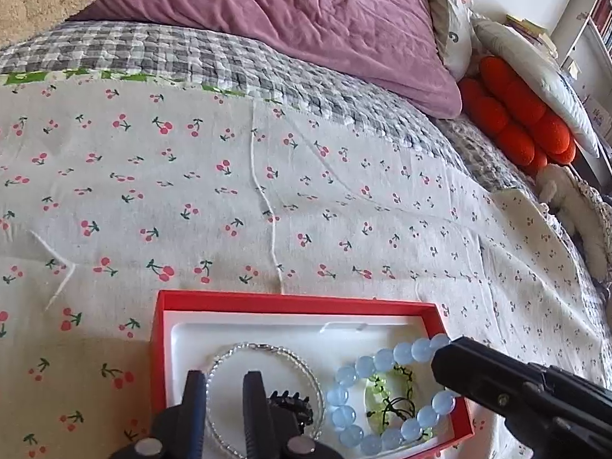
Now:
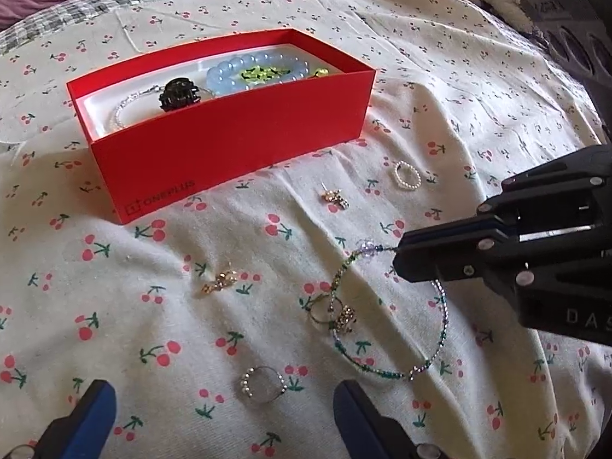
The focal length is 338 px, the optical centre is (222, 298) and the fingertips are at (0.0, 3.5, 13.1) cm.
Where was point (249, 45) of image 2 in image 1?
[382, 311]
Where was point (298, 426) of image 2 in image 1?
out of view
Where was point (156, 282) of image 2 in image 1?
out of view
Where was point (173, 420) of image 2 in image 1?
out of view
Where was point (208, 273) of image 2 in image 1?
out of view
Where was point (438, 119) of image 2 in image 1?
[484, 443]
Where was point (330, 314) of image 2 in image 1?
out of view
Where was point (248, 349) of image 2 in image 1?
out of view
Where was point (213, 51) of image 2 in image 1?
[345, 309]
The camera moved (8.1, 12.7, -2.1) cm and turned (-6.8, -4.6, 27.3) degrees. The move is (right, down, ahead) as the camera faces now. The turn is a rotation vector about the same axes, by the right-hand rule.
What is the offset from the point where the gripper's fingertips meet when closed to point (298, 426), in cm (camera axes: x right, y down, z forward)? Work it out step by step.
In image 1: out of view, so can't triangulate
Estimated depth ~ 12.7 cm
Right of the camera ~ 3.1 cm
Down from the camera ~ 5.2 cm
Offset = (right, down, depth) - fingertips = (3.1, 5.2, 12.7) - (0.0, 3.5, 13.1) = (3.1, 1.7, -0.4) cm
Between the fingers? maybe
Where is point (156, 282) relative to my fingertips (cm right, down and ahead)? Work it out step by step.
In image 1: out of view, so can't triangulate
Estimated depth ~ 15.9 cm
Right of the camera = (x - centre x) * depth / focal length = (156 - 222) * 15.9 / 338 = -3.1 cm
Down from the camera = (y - centre y) * depth / focal length = (282 - 298) * 15.9 / 338 = -0.8 cm
Offset = (right, down, depth) - fingertips = (-3.1, -0.8, 15.9) - (0.0, 3.5, 13.1) = (-3.1, -4.3, 2.8) cm
Between the fingers? no
